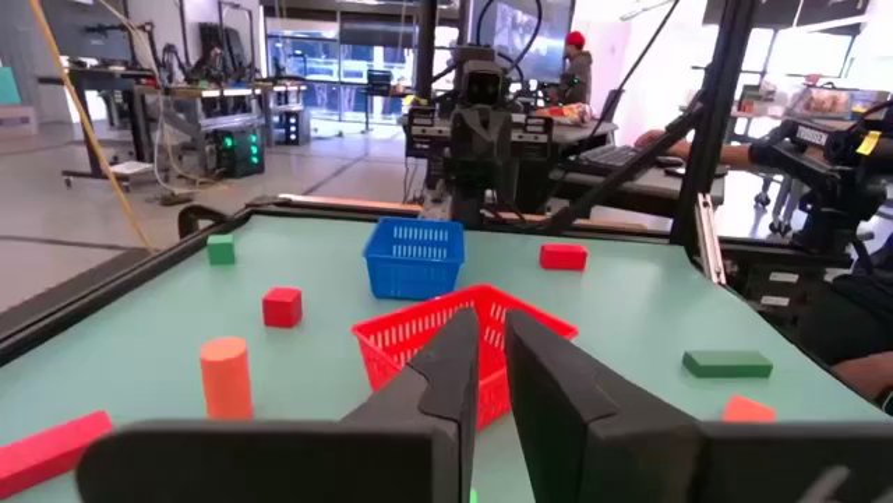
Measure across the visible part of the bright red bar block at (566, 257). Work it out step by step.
Actual size ≈ 6.4 cm
Opposite edges: (540, 257), (586, 257)
Apparent size = 586 − 540 = 46 px
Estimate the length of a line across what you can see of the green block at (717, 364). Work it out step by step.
Actual size ≈ 8.1 cm
Opposite edges: (684, 364), (772, 364)
Apparent size = 772 − 684 = 88 px
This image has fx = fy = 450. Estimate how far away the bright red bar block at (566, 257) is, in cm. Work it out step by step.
Distance = focal length × actual size / apparent size = 450 × 6.4 / 46 = 62.6 cm
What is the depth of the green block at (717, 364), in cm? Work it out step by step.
Distance = focal length × actual size / apparent size = 450 × 8.1 / 88 = 41.4 cm
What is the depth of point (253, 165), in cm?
460.5
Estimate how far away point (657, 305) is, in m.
0.548
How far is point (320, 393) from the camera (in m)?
0.361
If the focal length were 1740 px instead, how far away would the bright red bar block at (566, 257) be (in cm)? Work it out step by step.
Distance = focal length × actual size / apparent size = 1740 × 6.4 / 46 = 242.1 cm
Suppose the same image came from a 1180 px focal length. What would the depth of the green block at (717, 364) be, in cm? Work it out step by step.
Distance = focal length × actual size / apparent size = 1180 × 8.1 / 88 = 108.6 cm
